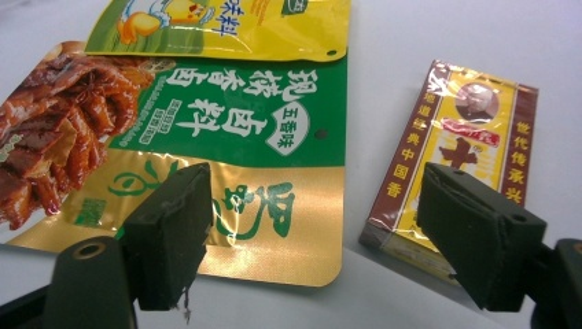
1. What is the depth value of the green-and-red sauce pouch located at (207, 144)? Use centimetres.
about 17.1 centimetres
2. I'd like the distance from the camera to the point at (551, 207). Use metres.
about 0.155 metres
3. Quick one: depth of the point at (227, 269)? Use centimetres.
about 13.6 centimetres
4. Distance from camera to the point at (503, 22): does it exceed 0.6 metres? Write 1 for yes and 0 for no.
0
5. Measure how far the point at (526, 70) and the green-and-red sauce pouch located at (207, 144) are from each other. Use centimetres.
about 22.5 centimetres
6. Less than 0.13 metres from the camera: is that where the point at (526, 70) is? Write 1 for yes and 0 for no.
0
